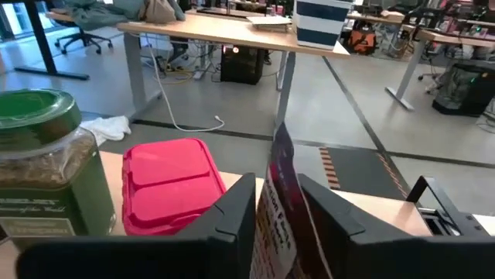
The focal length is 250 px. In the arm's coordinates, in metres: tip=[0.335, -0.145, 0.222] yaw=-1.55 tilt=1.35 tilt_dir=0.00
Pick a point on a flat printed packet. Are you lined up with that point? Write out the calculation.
Flat printed packet: at (282, 205)
Going straight down, the gripper lands at: (276, 183)
Error right in the image ≈ 0.000 m
Error up in the image ≈ -0.021 m
Image right, in the arm's axes = (cos(yaw), sin(yaw)) = (cos(-1.55), sin(-1.55)) = (0.021, -1.000)
Image up, in the arm's axes = (-sin(yaw), cos(yaw)) = (1.000, 0.021)
Move = error right × image right + error up × image up = 0.000 × (0.021, -1.000) + (-0.021) × (1.000, 0.021) = (-0.021, 0.000) m
Goal = tip + move = (0.335, -0.145) + (-0.021, 0.000) = (0.314, -0.145) m
Distance to move = √((-0.021)² + 0.000²) = 0.021 m
Lined up (within 0.02 m)? 0.021 ≥ 0.02, so no
